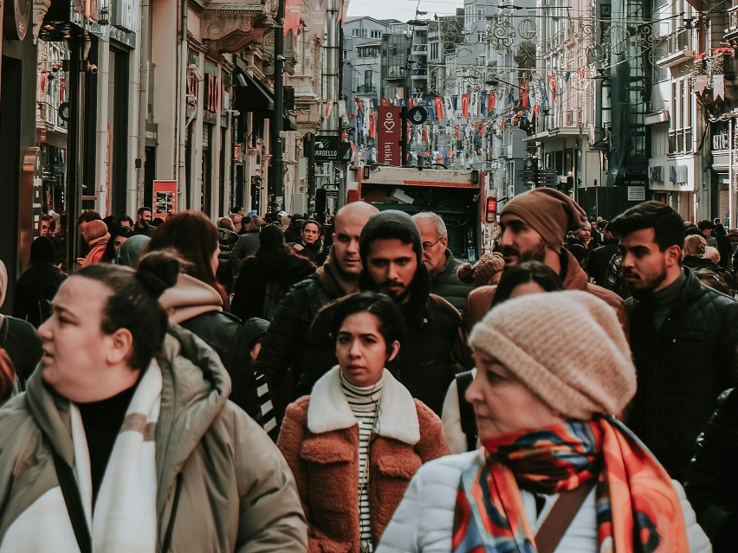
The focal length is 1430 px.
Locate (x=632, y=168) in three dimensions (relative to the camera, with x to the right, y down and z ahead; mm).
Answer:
(12329, -5061, 67138)

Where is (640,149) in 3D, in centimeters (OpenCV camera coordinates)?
(1268, -595, 6708)

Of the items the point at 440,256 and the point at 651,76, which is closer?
the point at 440,256

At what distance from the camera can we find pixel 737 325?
624cm

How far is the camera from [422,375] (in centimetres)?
601

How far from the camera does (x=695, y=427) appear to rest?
6160mm

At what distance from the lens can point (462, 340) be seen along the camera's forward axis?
6.17 m

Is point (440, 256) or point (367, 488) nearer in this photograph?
point (367, 488)

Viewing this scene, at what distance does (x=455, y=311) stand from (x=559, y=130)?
7457cm

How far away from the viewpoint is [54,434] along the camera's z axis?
333cm

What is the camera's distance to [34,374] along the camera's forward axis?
345cm

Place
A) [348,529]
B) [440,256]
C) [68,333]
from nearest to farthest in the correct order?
[68,333] → [348,529] → [440,256]

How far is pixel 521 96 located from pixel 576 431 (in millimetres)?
72687

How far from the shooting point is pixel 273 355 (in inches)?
261

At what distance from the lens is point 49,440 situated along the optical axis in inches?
132

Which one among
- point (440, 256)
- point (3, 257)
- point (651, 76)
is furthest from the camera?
point (651, 76)

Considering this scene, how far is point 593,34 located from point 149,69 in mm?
12751

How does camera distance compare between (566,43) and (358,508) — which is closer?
(358,508)

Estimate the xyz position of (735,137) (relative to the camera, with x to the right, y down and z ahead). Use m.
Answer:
(12.30, -4.68, 48.20)

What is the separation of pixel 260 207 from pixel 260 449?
47.0 meters

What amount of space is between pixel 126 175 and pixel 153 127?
3046 mm

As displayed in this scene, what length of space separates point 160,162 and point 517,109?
52.4m

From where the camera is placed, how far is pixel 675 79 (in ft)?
200
